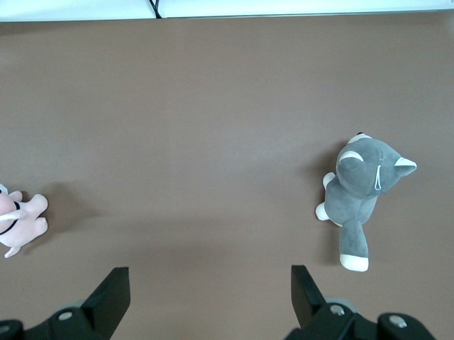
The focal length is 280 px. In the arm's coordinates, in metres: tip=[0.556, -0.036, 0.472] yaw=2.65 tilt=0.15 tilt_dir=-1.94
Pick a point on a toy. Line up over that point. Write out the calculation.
Toy: at (369, 166)
Going straight down, the gripper lands at: (226, 203)
Gap right in the picture ≈ 0.263 m
Gap up in the picture ≈ 0.076 m
Picture right, in the arm's axes = (cos(yaw), sin(yaw)) = (cos(2.65), sin(2.65)) = (-0.882, 0.472)
Picture up, in the arm's axes = (-sin(yaw), cos(yaw)) = (-0.472, -0.882)
Move = gap right * picture right + gap up * picture up = 0.263 * (-0.882, 0.472) + 0.076 * (-0.472, -0.882) = (-0.268, 0.057) m
Goal = tip + move = (0.556, -0.036) + (-0.268, 0.057) = (0.288, 0.021) m
Length of the move = sqrt((-0.268)^2 + 0.057^2) = 0.274 m
Lined up already (within 0.02 m)? 0.274 >= 0.02, so no
